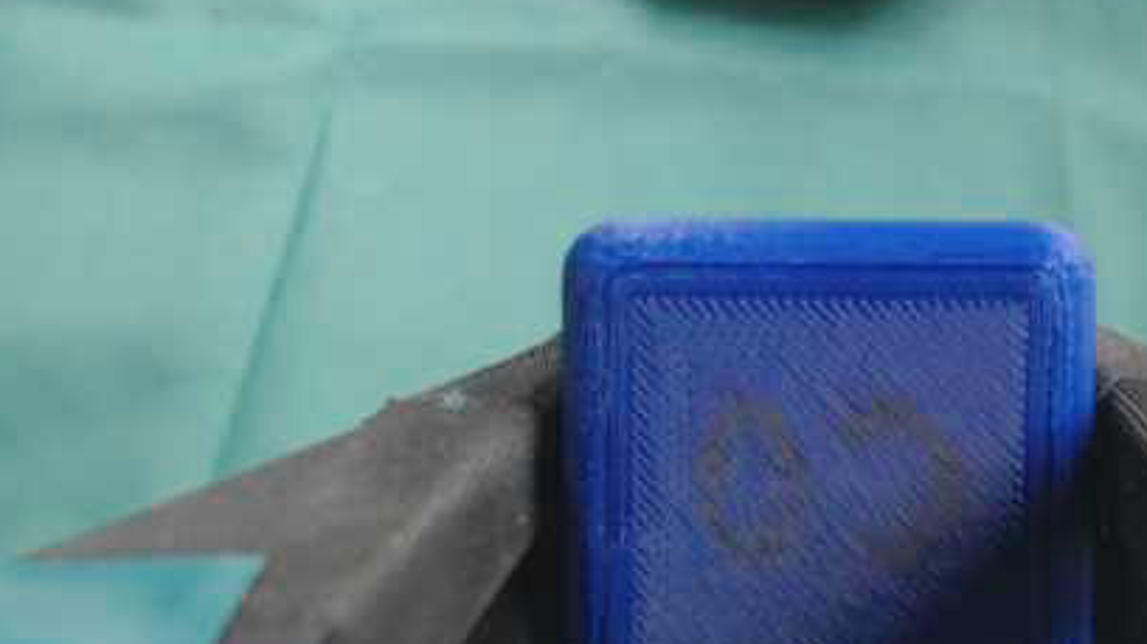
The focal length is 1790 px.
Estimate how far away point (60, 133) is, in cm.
55.3
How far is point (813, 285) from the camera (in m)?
0.13
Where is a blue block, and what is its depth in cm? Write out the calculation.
Location: (830, 420)
Edge pixels: (569, 475), (1075, 475)
Size in the image = 1075 - 569 = 506 px
Actual size: about 3.7 cm
Depth = focal length * actual size / size in the image = 1790 * 3.7 / 506 = 13.1 cm
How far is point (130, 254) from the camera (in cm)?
52.4
